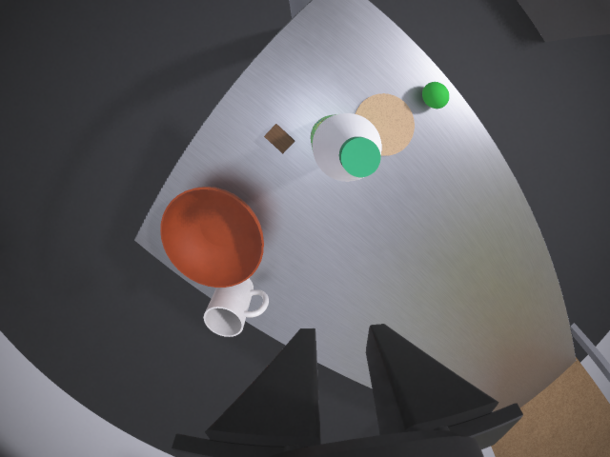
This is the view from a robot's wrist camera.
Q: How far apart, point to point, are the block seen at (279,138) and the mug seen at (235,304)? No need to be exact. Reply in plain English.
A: About 26 centimetres.
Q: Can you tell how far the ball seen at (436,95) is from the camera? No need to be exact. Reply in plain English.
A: I'd say 32 centimetres.
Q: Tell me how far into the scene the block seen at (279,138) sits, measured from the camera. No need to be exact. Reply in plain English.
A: That's 37 centimetres.
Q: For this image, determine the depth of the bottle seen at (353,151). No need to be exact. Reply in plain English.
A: It's roughly 19 centimetres from the lens.
